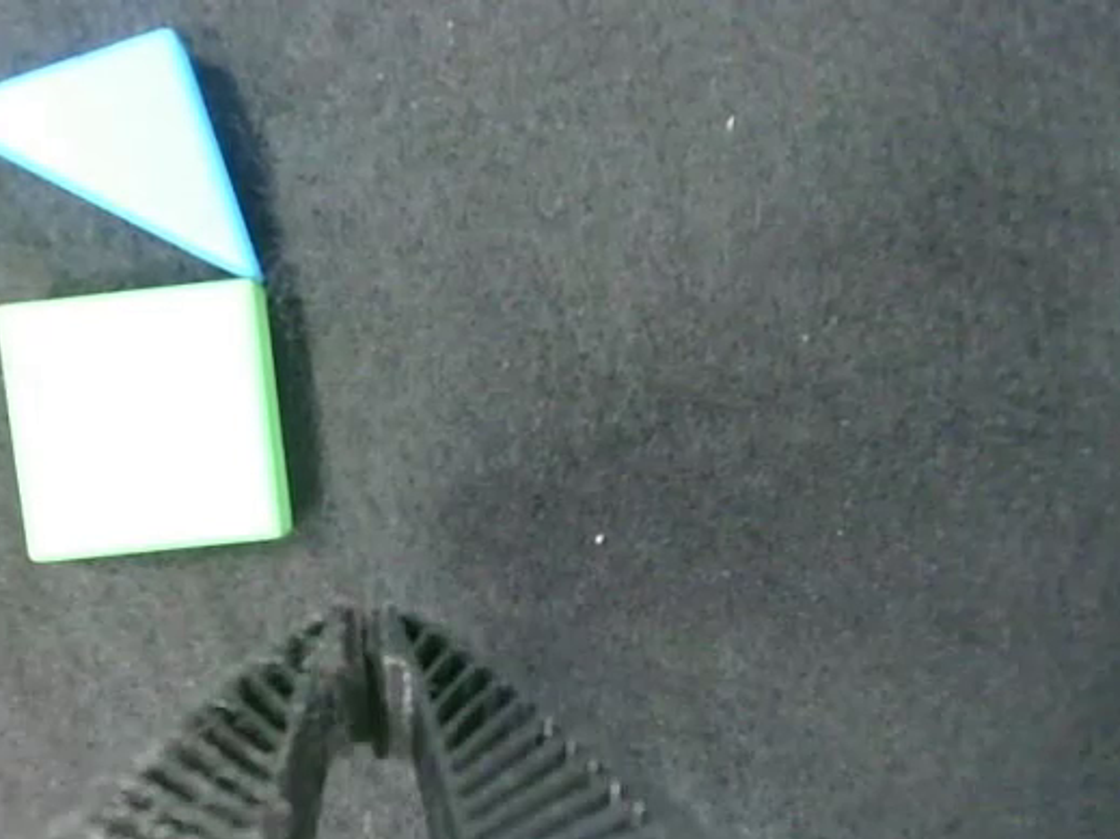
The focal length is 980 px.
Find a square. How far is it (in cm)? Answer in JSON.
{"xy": [143, 410], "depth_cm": 13.2}
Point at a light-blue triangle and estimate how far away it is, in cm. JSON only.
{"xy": [108, 124], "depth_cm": 12.8}
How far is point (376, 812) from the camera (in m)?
0.14
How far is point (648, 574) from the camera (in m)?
0.14
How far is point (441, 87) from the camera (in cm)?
13.5
